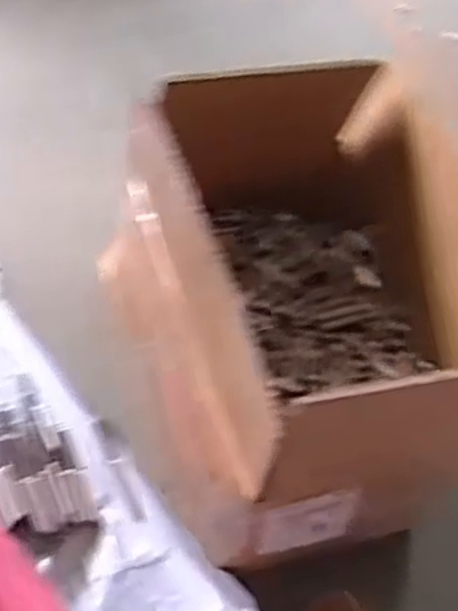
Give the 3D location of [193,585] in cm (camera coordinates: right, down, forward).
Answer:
(-3.1, 24.2, 74.6)

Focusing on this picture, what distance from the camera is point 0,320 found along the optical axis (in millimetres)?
864

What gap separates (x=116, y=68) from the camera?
1.190m

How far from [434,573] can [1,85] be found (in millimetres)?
833

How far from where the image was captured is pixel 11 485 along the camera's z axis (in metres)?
0.747

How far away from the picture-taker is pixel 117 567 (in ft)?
2.412

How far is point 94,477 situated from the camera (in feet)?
2.611

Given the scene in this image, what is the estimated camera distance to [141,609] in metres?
0.722

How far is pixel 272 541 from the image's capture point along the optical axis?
0.717 metres

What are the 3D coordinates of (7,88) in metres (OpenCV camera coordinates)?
(-0.305, -0.295, 1.204)

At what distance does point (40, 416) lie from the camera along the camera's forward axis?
81.0 centimetres

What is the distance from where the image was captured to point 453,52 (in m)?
1.274

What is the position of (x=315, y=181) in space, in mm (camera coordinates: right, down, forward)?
(84, -124, 928)
